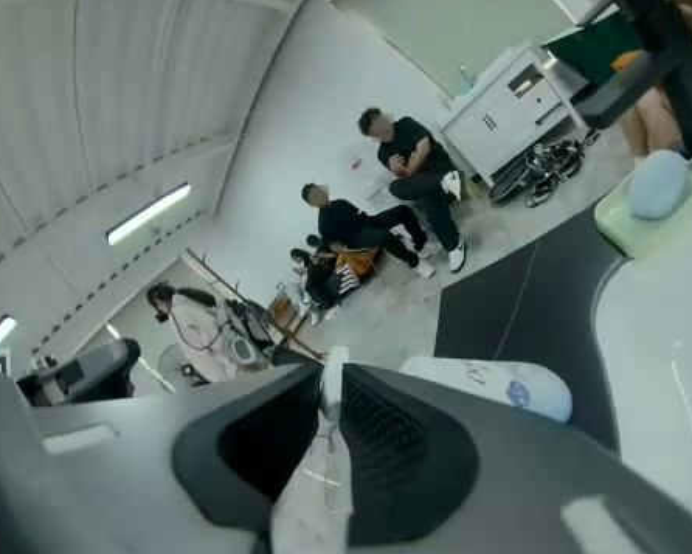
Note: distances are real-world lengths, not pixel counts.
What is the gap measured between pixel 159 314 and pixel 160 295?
136mm

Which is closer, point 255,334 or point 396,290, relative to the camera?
point 255,334

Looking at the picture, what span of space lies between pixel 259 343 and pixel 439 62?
282.2 centimetres

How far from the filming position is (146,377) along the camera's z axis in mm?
2746

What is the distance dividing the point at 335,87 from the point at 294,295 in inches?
109.72

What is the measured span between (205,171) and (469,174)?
365.9 centimetres

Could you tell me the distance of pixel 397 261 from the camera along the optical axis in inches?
103.21

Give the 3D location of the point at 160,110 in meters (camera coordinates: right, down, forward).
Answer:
(-1.732, -1.519, 1.503)

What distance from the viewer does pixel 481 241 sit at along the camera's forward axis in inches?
62.68

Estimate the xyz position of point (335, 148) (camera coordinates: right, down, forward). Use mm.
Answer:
(-109, -1534, 2560)

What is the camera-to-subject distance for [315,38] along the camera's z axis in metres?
1.752

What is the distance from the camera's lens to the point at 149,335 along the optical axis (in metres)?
2.993

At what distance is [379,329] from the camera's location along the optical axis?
6.416 ft

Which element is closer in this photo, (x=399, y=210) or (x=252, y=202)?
(x=399, y=210)

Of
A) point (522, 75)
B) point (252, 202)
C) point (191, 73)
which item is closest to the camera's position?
point (522, 75)

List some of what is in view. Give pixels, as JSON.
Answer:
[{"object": "white bottle", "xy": [487, 384]}]

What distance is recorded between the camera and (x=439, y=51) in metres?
1.571

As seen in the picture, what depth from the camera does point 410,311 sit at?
70.35 inches
